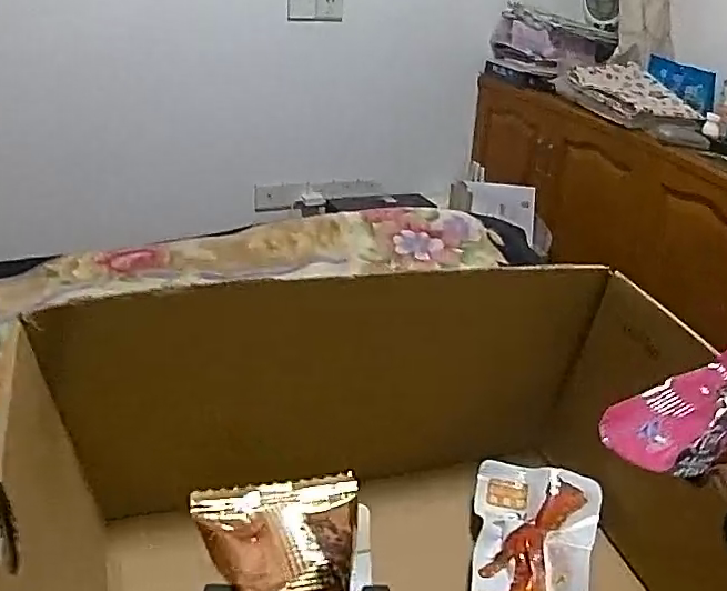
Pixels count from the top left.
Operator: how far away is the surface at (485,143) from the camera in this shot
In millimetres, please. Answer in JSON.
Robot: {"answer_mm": 2230}
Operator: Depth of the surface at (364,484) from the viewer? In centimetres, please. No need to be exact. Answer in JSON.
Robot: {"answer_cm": 36}
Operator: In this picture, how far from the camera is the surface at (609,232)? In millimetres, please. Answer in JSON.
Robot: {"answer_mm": 1758}
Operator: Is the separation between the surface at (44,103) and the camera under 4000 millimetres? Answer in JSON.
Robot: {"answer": true}
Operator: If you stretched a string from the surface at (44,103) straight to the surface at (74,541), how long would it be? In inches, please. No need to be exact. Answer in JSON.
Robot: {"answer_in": 68}
